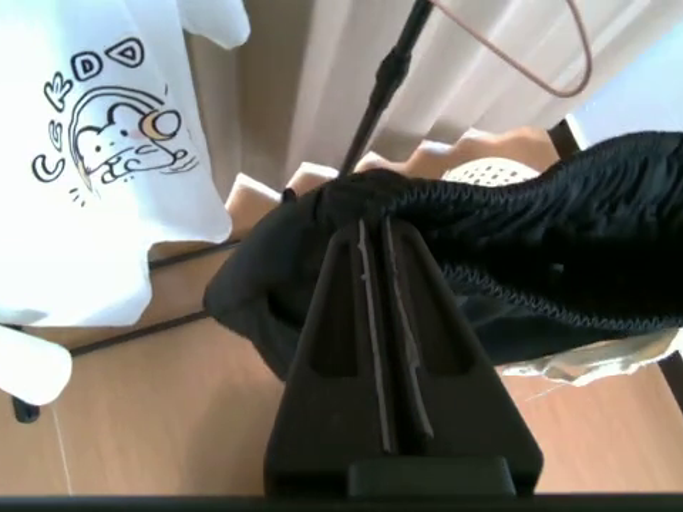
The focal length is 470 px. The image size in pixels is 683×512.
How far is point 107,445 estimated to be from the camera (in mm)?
1083

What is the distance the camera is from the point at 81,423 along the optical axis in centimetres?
108.5

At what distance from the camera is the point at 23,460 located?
104.1cm

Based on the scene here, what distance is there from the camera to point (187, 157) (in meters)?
0.614

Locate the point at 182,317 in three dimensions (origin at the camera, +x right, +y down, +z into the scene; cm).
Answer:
(-40.0, 15.5, 117.9)

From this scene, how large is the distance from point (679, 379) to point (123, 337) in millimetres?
1587

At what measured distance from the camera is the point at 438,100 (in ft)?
3.695

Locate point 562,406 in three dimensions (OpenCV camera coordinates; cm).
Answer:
(64.0, 43.1, 132.7)

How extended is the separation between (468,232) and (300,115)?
914 millimetres

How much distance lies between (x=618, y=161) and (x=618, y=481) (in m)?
1.477

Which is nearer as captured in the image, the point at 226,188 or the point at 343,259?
the point at 343,259

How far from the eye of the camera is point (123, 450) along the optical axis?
1.088 metres

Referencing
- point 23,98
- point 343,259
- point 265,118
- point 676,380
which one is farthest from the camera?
point 676,380

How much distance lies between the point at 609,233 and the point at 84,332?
48.04 inches

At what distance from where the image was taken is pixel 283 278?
0.543 ft

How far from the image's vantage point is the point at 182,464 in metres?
1.104

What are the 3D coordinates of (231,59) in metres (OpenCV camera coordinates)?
(-0.196, -0.357, 0.831)

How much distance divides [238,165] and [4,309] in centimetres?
82.6

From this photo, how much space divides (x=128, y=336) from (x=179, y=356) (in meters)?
0.134

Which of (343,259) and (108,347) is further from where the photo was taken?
(108,347)

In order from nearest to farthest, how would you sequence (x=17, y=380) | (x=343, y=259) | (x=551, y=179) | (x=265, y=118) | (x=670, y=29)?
(x=343, y=259), (x=551, y=179), (x=17, y=380), (x=265, y=118), (x=670, y=29)

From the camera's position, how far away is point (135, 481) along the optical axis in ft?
3.523

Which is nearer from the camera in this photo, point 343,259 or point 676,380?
point 343,259
